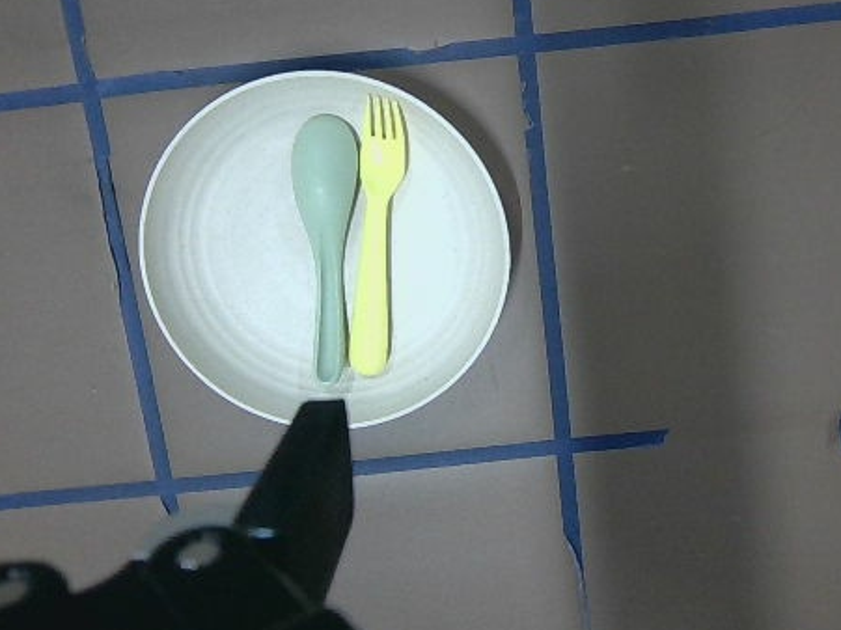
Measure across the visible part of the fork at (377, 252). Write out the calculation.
Real size ≈ 15.8 cm
Edges: (370, 375), (386, 100)
Size in the image = √((386 - 370)² + (375 - 100)²) = 275 px
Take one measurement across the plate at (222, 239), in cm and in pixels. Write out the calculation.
Real size ≈ 20.3 cm
Edges: (140, 248), (508, 248)
Size in the image = 508 - 140 = 368 px
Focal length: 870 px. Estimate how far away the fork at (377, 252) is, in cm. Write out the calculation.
Distance from the camera = focal length × real size / size in the image = 870 × 15.8 / 275 = 50.0 cm
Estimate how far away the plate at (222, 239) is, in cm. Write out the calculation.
Distance from the camera = focal length × real size / size in the image = 870 × 20.3 / 368 = 48.0 cm
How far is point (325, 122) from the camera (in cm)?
48.3
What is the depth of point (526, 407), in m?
0.53
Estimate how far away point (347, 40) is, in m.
0.48
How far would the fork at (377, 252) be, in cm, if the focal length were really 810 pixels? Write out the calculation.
Distance from the camera = focal length × real size / size in the image = 810 × 15.8 / 275 = 46.5 cm
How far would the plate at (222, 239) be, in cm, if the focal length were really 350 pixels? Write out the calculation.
Distance from the camera = focal length × real size / size in the image = 350 × 20.3 / 368 = 19.3 cm
